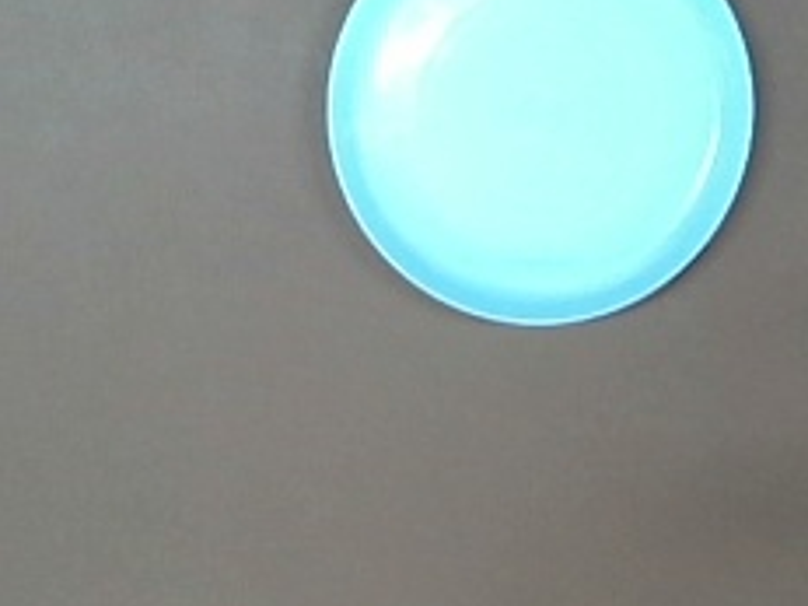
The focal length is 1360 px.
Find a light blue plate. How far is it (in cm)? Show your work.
Pixel: (543, 103)
Endpoints: (330, 108), (750, 108)
Size in the image = 750 - 330 = 420 px
Actual size ≈ 18.2 cm
Depth = focal length · actual size / size in the image = 1360 · 18.2 / 420 = 58.9 cm
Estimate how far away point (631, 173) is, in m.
0.598
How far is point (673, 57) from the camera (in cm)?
58.7
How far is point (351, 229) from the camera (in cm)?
61.8
